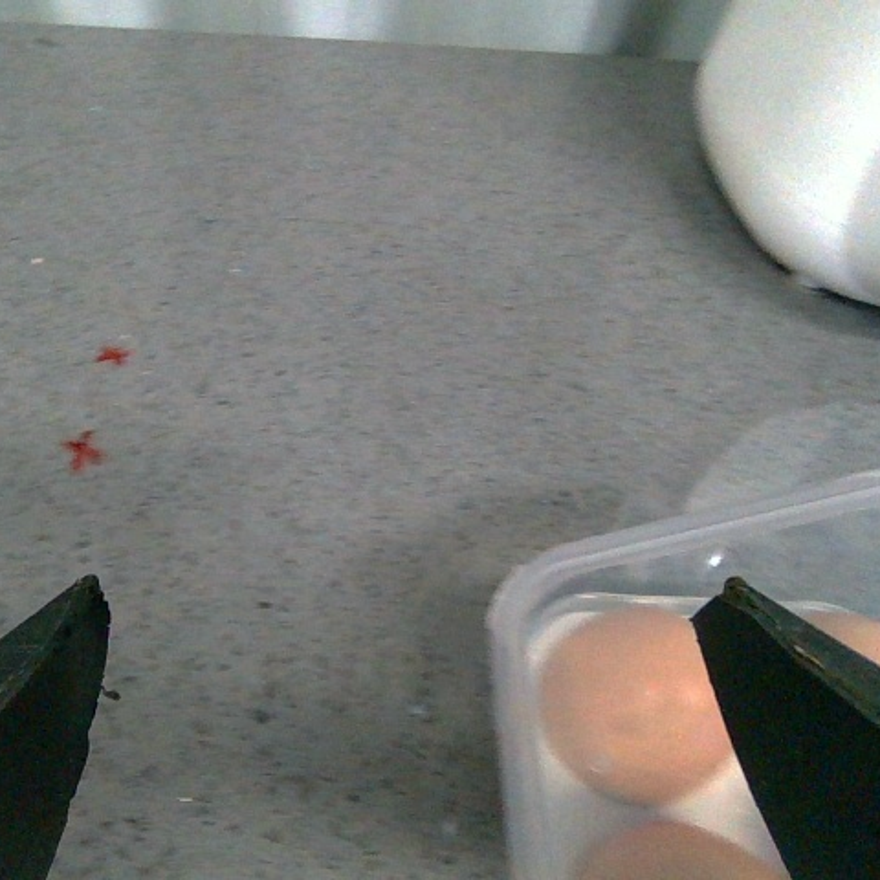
The forward offset of the egg located at [631, 723] from the gripper's fingertips along the tool axis is 23 millimetres.
In the wrist camera view, aligning the jaws with the egg located at [631, 723] takes a move of 50 millimetres right and 52 millimetres down.
The separation between the fingertips and the box located at [844, 541] measures 218 millimetres.
